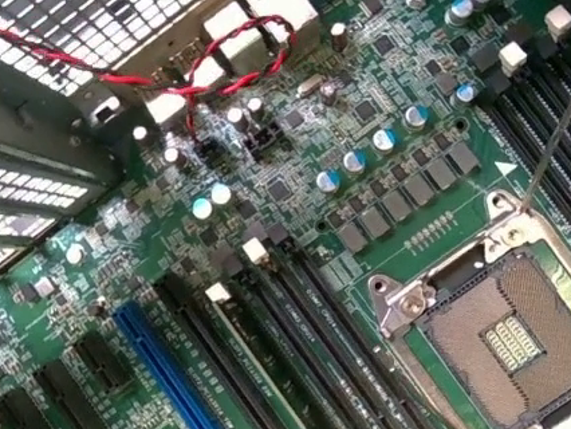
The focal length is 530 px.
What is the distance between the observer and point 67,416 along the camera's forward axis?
0.204 m

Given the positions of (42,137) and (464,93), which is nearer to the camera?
(42,137)

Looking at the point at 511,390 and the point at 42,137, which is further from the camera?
the point at 511,390

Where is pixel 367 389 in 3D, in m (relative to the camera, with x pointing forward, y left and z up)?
(0.201, -0.032, -0.068)

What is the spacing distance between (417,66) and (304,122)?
4.9 cm

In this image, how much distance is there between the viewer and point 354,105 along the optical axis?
0.212m

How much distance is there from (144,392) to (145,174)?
8.9 cm

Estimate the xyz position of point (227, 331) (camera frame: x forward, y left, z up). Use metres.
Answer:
(0.210, 0.024, -0.047)

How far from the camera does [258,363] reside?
195 millimetres

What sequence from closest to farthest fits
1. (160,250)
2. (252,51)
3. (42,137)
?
(42,137)
(252,51)
(160,250)

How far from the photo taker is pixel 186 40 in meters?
0.199

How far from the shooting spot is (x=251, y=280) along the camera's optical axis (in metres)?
0.197

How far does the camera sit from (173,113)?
20.3cm

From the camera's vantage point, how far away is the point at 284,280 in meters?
0.204

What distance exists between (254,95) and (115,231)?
79 mm

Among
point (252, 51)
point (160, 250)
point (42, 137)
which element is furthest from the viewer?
point (160, 250)

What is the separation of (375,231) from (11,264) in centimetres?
15.1

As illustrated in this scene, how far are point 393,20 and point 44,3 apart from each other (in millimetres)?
130

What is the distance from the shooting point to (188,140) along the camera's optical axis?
0.712 feet

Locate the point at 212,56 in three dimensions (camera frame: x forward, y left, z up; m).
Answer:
(0.202, 0.027, 0.059)

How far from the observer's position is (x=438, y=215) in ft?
0.675

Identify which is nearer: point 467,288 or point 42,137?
point 42,137

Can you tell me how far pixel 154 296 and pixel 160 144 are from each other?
0.062 m
